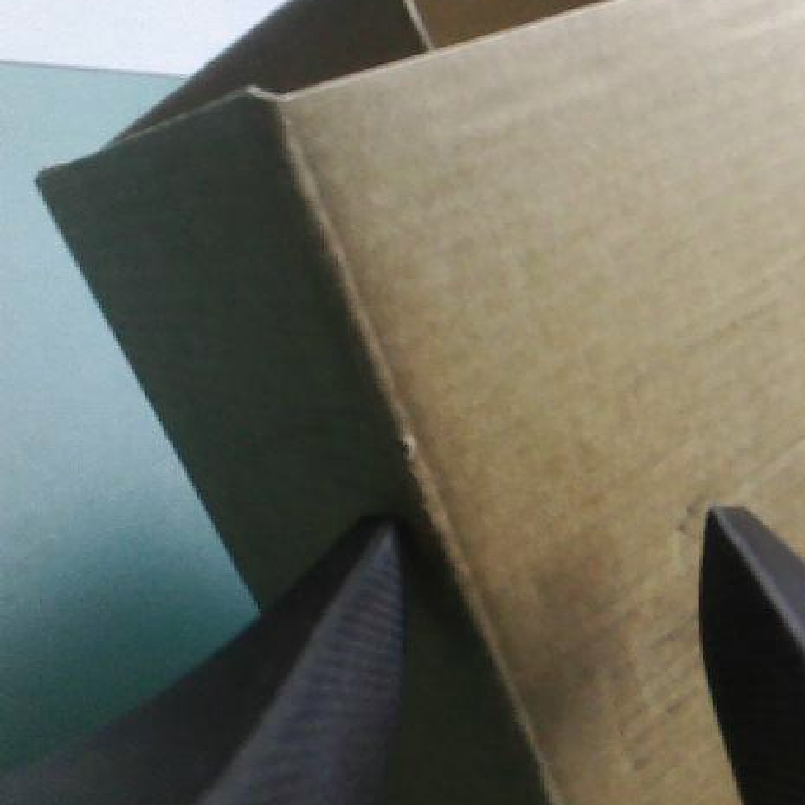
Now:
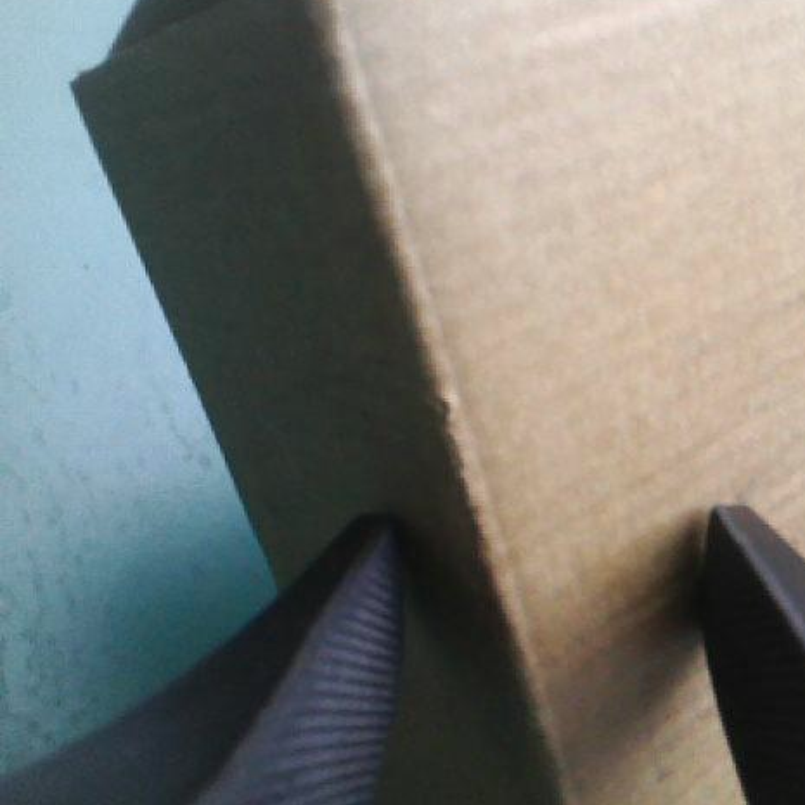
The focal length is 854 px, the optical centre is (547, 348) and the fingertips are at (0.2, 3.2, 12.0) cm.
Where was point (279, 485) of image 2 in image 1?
[260, 528]
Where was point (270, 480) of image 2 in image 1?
[251, 524]
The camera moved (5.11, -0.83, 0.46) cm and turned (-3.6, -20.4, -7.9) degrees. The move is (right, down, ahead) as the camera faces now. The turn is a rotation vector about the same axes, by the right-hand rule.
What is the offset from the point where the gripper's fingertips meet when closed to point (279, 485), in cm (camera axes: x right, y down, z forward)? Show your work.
In image 1: (260, 528)
Lens distortion: small
Without the rotation = (260, 528) rotated by (3.6, 20.4, 7.9) degrees = (558, 446)
Parallax in x = 558 − 279 = 279 px
Pixels from centre = 558 − 547 = 11 px
Depth = (focal length × move right − pixels from centre × move ahead) / parallax = (854 × 5.11 − 11 × 0.46) / 279 = (4363.94 − 5.06) / 279 = 4358.88 / 279 = 15.6 cm
Right of the camera = (x − centre x) × depth / focal length = (279 − 547) × 15.6 / 854 = -4.9 cm
Down from the camera = (y − centre y) × depth / focal length = (485 − 348) × 15.6 / 854 = 2.5 cm
From the fingertips = (right, down, depth) − fingertips = (-4.9, 2.5, 15.6) − (0.2, 3.2, 12.0) = (-5.1, -0.7, 3.6) cm
Is that point where the fingertips would close? no
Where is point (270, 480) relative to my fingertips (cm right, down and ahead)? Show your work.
In image 1: (251, 524)
Lens distortion: small
Without the rotation = (251, 524) rotated by (3.6, 20.4, 7.9) degrees = (551, 441)
Parallax in x = 551 − 270 = 281 px
Pixels from centre = 551 − 547 = 4 px
Depth = (focal length × move right − pixels from centre × move ahead) / parallax = (854 × 5.11 − 4 × 0.46) / 281 = (4363.94 − 1.84) / 281 = 4362.1 / 281 = 15.5 cm
Right of the camera = (x − centre x) × depth / focal length = (270 − 547) × 15.5 / 854 = -5.0 cm
Down from the camera = (y − centre y) × depth / focal length = (480 − 348) × 15.5 / 854 = 2.4 cm
From the fingertips = (right, down, depth) − fingertips = (-5.0, 2.4, 15.5) − (0.2, 3.2, 12.0) = (-5.2, -0.8, 3.5) cm
Is that point where the fingertips would close? no
